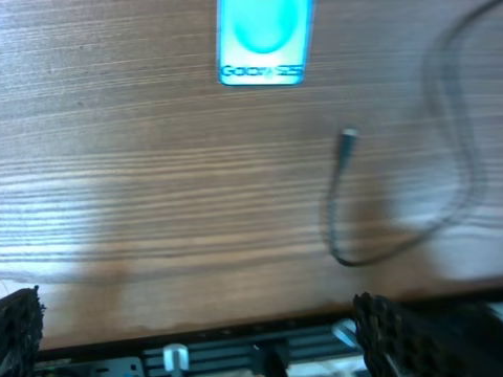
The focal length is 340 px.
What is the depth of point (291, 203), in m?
0.338
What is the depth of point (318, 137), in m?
0.311
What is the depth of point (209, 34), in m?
0.266
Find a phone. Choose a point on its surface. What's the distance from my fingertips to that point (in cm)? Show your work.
Where the fingertips would meet: at (202, 310), depth ≈ 9.5 cm
Phone: at (264, 25), depth ≈ 26.1 cm
Ahead = object depth - fingertip depth = 26.1 - 9.5 = 16.6 cm
Right of the fingertips ≈ 4.6 cm
Down from the fingertips ≈ -16.0 cm
Straight-line distance = √(ahead² + right² + down²) = √(16.6² + 4.6² + (-16.0)²) = 23.5 cm
